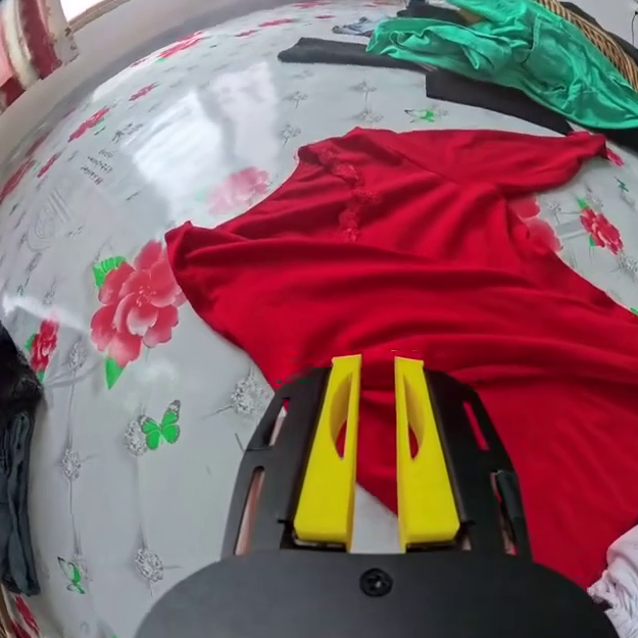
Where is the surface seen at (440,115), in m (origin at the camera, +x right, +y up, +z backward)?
(0.146, 0.283, -0.317)

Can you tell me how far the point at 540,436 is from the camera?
0.15 m

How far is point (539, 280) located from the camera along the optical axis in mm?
195

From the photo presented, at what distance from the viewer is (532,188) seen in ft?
0.80

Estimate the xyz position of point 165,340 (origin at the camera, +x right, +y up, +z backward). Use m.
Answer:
(-0.128, -0.014, -0.225)

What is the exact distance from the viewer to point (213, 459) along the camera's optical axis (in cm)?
18.3

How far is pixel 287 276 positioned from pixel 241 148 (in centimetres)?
21.3

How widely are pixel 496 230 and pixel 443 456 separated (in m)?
0.22

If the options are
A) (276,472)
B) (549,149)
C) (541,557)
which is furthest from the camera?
(549,149)

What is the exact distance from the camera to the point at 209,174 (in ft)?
1.00

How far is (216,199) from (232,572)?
1.008 feet

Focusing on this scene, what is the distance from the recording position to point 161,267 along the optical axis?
0.26m

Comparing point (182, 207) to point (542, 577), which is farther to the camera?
point (182, 207)

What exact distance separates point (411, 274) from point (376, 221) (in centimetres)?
6.5

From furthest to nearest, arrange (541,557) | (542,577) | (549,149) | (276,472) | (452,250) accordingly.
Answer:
1. (549,149)
2. (452,250)
3. (541,557)
4. (276,472)
5. (542,577)

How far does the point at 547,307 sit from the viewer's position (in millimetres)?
184

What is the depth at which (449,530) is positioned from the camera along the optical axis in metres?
0.05

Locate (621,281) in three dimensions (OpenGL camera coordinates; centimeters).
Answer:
(31.2, 5.6, -19.1)

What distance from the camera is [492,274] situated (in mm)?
197

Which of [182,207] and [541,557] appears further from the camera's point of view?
[182,207]

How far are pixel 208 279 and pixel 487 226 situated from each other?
237 mm

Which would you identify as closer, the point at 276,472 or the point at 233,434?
the point at 276,472

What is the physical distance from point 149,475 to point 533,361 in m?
0.30
